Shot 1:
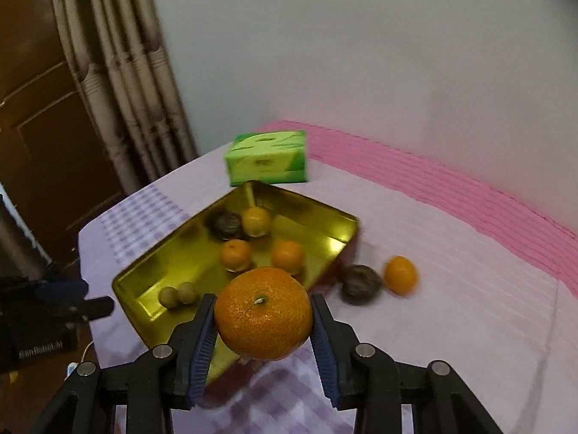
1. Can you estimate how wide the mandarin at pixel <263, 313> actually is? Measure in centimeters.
3.8 cm
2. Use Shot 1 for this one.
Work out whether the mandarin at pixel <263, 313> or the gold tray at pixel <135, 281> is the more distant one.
the gold tray
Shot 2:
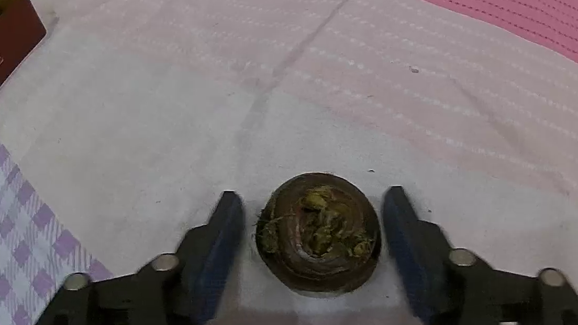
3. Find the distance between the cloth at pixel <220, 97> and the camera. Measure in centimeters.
16.8 cm
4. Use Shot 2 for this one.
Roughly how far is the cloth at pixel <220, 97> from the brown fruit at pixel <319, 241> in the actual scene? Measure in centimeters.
9.9 cm
